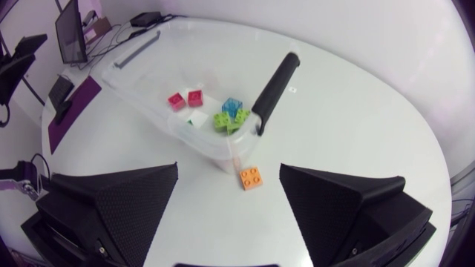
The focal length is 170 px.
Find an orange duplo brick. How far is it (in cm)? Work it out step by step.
Pixel: (251, 179)
Edge pixels: (248, 169), (254, 187)
Span in the image = sqrt((254 - 248)^2 + (187 - 169)^2) = 19 px
Actual span ≈ 3.1 cm
Distance = focal length * actual span / span in the image = 170 * 3.1 / 19 = 27.7 cm
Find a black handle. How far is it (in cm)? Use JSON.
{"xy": [268, 99], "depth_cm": 14.5}
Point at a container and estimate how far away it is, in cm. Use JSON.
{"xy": [205, 55], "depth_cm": 32.0}
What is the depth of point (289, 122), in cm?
34.4
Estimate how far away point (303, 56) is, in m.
0.470
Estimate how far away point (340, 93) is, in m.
0.377
